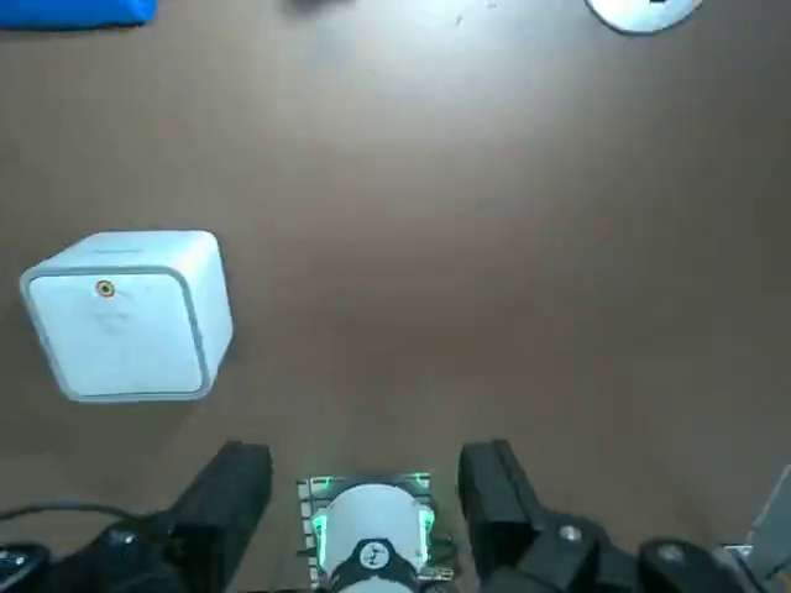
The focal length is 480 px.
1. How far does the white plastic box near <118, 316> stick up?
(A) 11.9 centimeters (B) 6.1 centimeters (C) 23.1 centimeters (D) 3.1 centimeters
A
